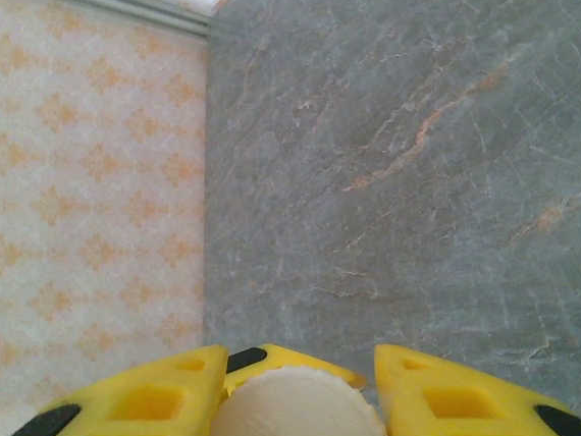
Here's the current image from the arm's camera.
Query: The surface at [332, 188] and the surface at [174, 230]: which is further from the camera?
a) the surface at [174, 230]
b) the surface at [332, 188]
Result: a
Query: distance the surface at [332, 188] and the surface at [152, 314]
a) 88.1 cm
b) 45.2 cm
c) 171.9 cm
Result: b
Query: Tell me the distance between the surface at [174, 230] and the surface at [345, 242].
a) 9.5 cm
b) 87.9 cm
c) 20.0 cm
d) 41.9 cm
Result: d
